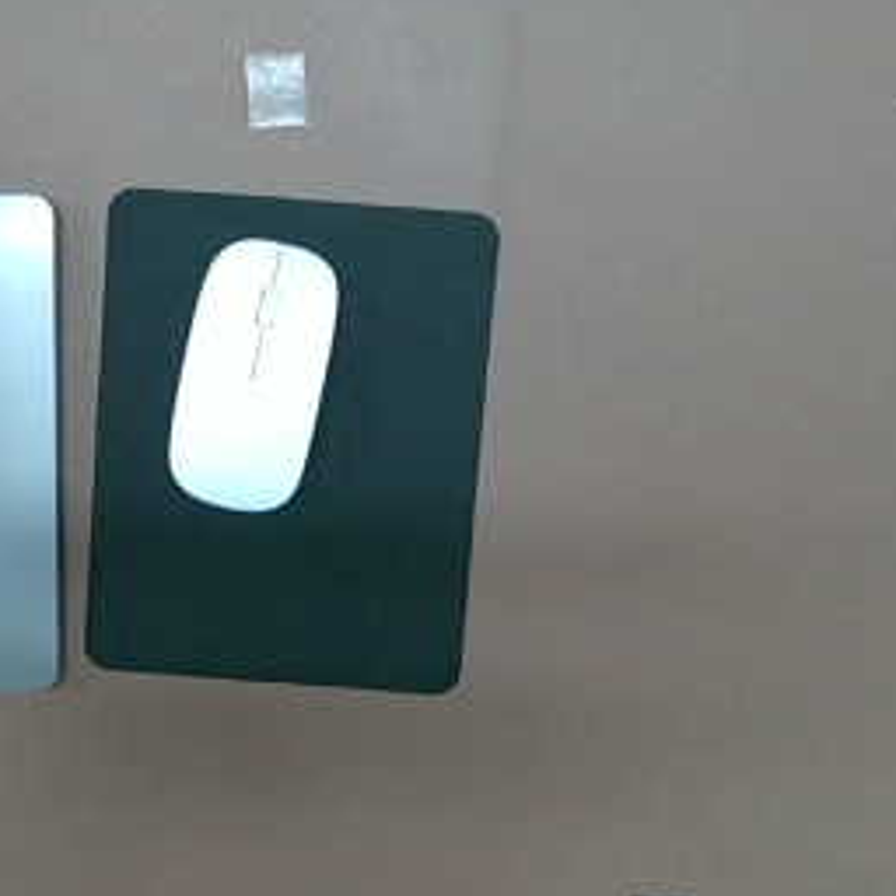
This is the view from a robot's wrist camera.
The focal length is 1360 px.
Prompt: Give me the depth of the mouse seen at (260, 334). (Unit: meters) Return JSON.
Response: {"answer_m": 0.570}

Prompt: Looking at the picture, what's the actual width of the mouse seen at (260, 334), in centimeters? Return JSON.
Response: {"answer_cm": 5.9}

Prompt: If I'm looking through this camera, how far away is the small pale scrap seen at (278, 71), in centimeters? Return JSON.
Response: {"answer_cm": 55.7}

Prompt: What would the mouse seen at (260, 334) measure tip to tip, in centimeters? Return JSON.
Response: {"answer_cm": 11.6}

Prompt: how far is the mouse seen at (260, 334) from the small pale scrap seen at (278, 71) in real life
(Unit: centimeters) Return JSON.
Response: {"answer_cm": 10.8}

